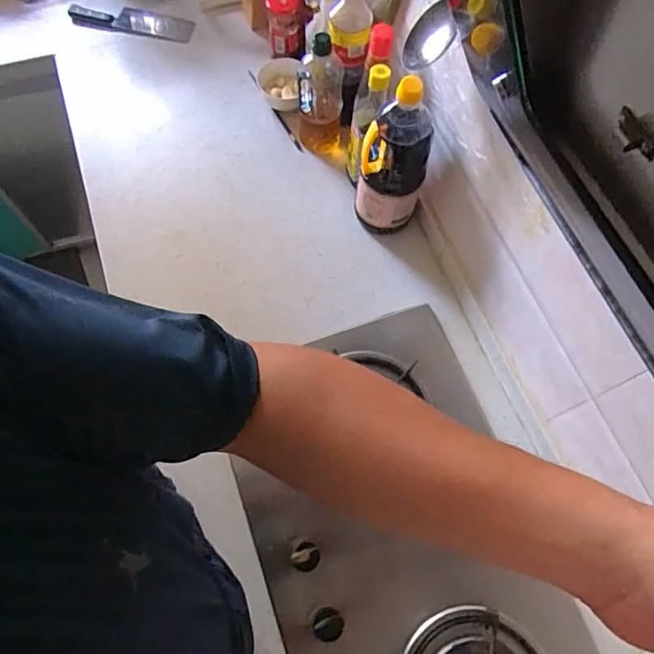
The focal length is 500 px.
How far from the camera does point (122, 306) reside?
31.2cm

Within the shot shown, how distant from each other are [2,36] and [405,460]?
1258mm

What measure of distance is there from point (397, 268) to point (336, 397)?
2.045 ft

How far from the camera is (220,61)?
3.601ft

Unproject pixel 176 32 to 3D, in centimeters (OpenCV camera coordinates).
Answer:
(-34.3, -67.2, 115.4)

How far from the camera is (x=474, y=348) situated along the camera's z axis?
84.2 cm

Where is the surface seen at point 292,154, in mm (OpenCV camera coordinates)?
(-69, -347, 1013)

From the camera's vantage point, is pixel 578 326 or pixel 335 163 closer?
pixel 578 326

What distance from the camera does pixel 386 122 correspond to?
2.471 ft

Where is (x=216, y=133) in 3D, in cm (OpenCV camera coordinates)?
(-22.4, -39.3, 102.5)

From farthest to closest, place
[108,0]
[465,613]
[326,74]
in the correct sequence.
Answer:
[108,0] > [326,74] > [465,613]

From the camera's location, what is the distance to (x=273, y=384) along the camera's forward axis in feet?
1.082

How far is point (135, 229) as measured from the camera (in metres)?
0.915

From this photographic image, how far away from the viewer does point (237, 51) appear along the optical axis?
3.637 ft

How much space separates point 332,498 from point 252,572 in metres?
0.456

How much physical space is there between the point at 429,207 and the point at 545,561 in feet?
2.432

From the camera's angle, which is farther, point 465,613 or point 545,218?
point 465,613

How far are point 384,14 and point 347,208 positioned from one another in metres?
0.320

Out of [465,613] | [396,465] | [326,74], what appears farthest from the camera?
[326,74]

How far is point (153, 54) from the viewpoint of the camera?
109.6 centimetres

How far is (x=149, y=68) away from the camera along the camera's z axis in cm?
108.3

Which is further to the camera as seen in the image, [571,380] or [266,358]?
[571,380]

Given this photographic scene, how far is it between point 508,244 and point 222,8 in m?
0.887
